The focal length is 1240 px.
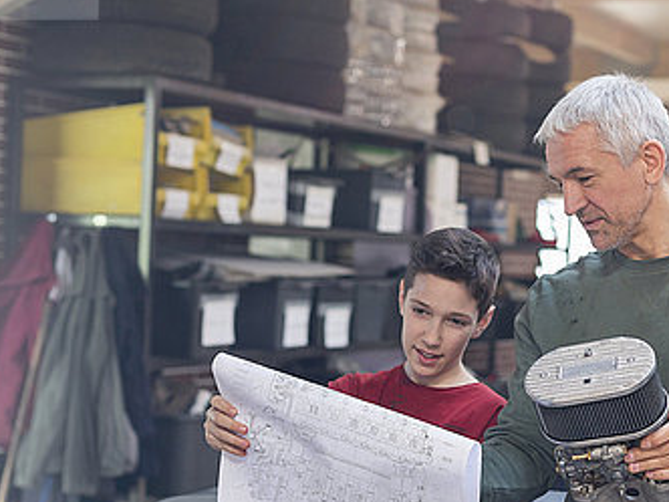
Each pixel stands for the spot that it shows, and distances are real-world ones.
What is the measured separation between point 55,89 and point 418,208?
1.96 m

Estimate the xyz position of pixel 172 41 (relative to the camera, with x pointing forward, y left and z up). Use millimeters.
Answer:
(4667, 604, 782)

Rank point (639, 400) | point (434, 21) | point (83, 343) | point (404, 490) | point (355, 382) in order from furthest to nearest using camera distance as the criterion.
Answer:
point (434, 21)
point (83, 343)
point (355, 382)
point (404, 490)
point (639, 400)

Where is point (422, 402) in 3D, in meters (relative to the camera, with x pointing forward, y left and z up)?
(2.55, -0.18, -0.31)

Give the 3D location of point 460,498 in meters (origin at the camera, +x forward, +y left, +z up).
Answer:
(1.98, -0.20, -0.40)

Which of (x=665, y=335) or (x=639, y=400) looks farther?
(x=665, y=335)

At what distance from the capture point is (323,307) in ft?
17.8

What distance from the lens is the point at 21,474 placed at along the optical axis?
4484 mm

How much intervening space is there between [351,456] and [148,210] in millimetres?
2611

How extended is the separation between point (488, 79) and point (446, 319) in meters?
4.53

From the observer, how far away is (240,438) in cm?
221

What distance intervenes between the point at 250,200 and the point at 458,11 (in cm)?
245

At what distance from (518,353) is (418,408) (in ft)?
1.02

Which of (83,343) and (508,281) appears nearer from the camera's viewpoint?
(83,343)

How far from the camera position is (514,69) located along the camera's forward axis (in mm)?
6949

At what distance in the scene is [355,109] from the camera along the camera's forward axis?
6.13 m

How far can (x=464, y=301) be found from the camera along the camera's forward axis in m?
2.60

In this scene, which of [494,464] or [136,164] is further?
[136,164]

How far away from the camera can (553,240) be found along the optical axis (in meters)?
7.55

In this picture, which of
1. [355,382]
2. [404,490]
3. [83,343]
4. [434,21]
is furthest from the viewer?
[434,21]

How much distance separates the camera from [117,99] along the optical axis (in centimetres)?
510

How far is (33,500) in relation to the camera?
4.56 metres

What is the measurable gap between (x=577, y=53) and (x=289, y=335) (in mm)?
7559
